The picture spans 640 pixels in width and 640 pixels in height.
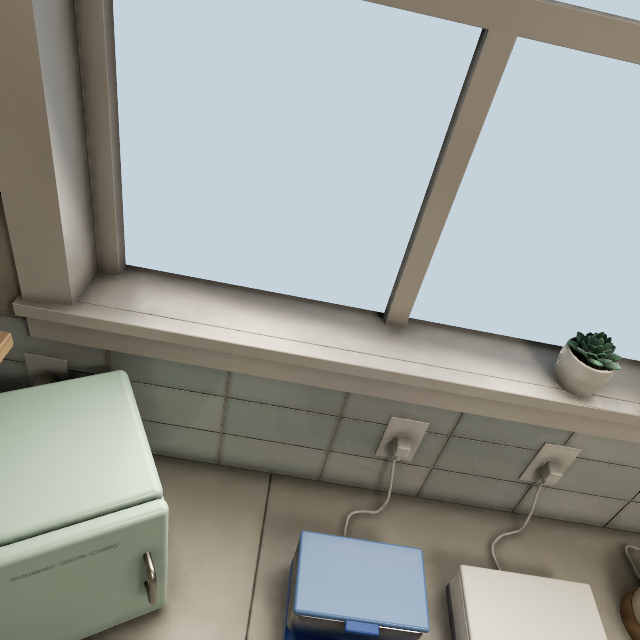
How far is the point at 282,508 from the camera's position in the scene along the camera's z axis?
1.007 meters

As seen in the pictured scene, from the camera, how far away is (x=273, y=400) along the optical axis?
0.924 m

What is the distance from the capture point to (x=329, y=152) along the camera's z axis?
762mm

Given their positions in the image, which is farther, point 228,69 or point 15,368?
point 15,368

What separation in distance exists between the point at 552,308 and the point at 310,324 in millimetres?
412

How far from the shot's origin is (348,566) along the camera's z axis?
2.687 ft

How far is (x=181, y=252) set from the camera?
88.3cm

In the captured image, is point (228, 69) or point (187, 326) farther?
point (187, 326)

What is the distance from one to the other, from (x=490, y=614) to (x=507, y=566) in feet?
0.603

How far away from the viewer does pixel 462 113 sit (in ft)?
2.241

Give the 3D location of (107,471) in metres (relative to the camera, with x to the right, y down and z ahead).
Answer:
(-0.269, 0.191, 0.680)

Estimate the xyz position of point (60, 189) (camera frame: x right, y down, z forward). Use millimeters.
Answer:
(-333, -168, 691)

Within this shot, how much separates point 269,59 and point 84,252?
390mm

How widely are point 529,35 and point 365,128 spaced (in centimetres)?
22.4

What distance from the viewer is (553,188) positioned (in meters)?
0.776

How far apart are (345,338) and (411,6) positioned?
465 millimetres

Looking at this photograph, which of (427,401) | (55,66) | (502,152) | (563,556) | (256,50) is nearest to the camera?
(55,66)

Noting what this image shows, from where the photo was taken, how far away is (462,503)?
1.086 metres

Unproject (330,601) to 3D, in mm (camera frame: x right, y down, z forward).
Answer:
(15, 405, 775)

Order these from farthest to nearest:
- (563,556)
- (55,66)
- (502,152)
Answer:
1. (563,556)
2. (502,152)
3. (55,66)

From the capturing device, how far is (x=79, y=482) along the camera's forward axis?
0.662 meters

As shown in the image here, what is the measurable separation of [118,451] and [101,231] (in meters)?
0.338

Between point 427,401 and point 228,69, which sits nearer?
point 228,69
